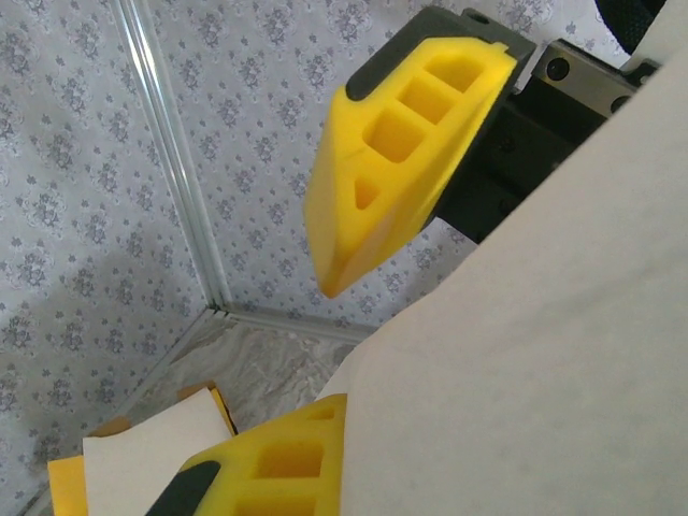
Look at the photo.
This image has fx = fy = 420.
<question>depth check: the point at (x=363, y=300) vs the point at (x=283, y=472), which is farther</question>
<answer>The point at (x=363, y=300).</answer>
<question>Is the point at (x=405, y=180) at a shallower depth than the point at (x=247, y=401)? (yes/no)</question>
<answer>Yes.</answer>
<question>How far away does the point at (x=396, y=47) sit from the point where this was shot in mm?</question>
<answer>93 millimeters.</answer>
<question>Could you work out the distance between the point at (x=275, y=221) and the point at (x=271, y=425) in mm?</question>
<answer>779 millimeters.</answer>
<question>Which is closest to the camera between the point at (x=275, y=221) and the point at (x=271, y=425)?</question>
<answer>The point at (x=271, y=425).</answer>
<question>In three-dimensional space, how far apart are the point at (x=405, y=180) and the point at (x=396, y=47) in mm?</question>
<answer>34 millimeters.</answer>
